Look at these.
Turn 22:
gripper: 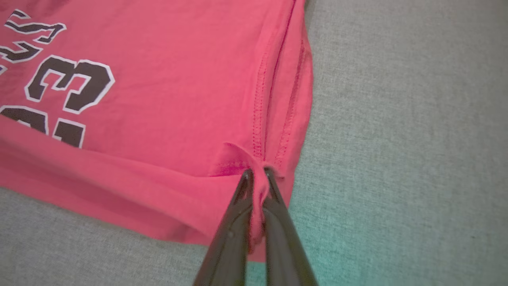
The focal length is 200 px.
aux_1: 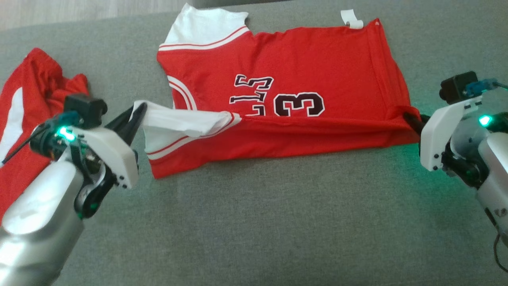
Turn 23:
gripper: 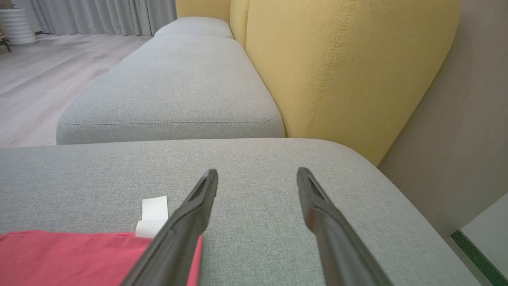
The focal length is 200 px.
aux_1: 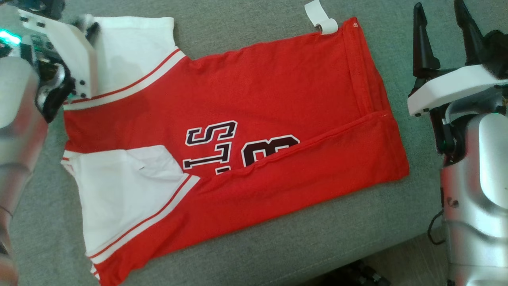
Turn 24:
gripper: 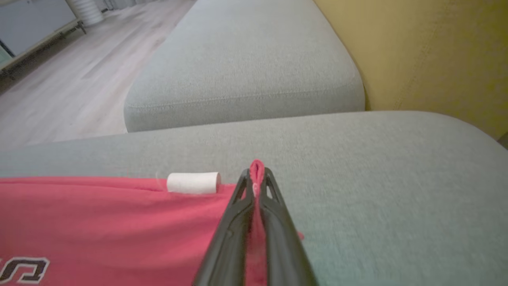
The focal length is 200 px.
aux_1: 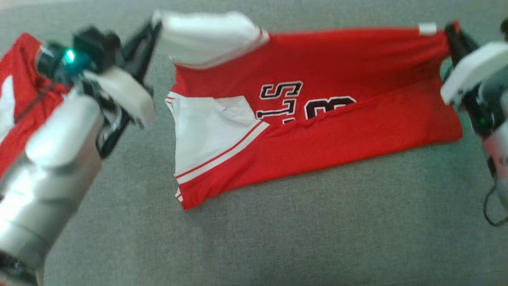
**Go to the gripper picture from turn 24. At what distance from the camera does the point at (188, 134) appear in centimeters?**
29.3

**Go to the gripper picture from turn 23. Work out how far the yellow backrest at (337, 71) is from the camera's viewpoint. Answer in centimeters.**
40.1

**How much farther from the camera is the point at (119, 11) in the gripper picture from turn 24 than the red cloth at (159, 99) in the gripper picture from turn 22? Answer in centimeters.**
251.2

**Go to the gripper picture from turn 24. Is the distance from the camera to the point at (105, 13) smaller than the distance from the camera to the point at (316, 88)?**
no

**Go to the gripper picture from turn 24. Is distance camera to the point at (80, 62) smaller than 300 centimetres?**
yes

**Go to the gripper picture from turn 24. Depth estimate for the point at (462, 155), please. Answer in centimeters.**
21.8

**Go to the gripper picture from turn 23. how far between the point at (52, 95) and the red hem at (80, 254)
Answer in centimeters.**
159.6

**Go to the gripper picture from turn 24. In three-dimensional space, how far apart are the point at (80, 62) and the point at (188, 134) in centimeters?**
202.2

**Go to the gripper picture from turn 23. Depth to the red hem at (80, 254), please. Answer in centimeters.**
16.7

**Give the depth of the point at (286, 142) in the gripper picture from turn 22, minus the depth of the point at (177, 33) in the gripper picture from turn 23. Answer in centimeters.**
-116.6

